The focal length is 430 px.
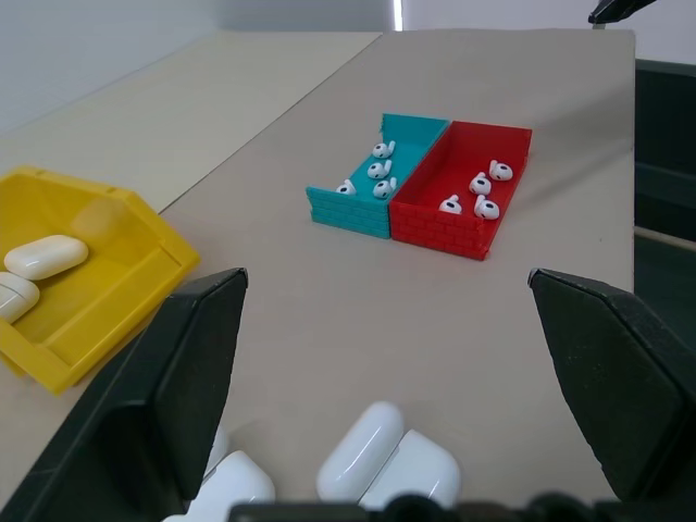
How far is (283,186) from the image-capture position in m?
0.398

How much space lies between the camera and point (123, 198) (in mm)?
271

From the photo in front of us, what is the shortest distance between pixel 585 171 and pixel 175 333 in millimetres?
381

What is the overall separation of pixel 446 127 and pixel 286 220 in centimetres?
16.5

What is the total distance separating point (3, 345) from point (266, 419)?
0.140 m

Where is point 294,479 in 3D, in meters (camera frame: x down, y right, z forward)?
(0.100, -0.025, 0.196)

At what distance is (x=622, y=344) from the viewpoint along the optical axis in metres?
0.070

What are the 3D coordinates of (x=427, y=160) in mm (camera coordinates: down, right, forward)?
(-85, 65, 353)

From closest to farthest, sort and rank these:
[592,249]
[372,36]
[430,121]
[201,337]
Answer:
[201,337] < [592,249] < [430,121] < [372,36]

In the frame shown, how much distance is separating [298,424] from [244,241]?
16.8cm

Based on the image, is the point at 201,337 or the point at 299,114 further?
the point at 299,114

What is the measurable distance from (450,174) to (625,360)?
0.325m

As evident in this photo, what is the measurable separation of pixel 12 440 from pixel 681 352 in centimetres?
29.4

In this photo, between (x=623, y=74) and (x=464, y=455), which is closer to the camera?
(x=464, y=455)

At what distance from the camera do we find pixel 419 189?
34.7 centimetres

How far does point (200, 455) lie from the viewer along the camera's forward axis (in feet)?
0.238

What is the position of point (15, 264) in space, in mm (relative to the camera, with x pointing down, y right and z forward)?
(1, -245, 310)

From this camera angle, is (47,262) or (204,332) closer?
(204,332)

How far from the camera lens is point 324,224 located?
343 mm

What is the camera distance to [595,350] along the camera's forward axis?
7.7 cm

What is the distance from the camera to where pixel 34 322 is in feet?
0.971

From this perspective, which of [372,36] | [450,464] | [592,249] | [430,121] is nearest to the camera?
[450,464]

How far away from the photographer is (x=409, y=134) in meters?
0.414
